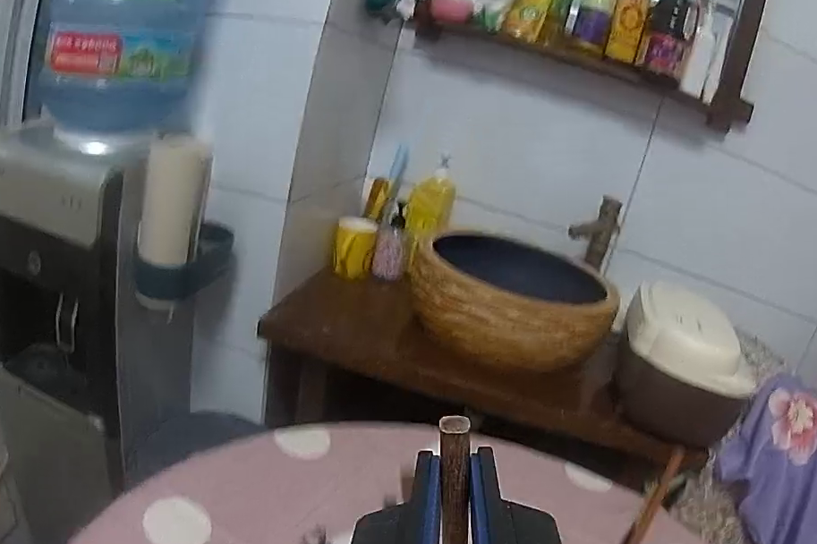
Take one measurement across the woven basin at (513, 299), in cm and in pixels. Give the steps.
Actual size ≈ 35.0 cm
Edge pixels: (410, 266), (601, 344)
Apparent size = √((601 - 410)² + (344 - 266)²) = 206 px
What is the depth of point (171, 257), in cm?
69.5
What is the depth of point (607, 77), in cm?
106.4
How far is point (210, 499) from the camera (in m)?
0.504
